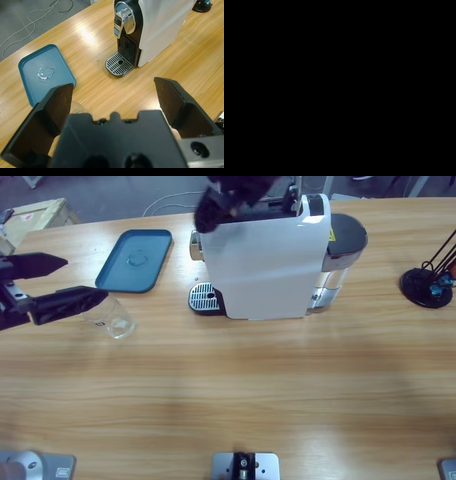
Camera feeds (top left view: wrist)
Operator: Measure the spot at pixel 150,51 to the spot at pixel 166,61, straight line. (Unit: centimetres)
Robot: 10.0cm
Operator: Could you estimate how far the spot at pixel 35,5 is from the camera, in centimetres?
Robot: 177.3cm
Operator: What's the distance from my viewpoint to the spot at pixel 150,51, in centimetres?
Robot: 31.9cm
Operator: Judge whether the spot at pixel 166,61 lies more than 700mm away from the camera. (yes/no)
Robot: no
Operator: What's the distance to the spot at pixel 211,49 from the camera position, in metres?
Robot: 0.382m
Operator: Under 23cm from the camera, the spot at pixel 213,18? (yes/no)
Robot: no
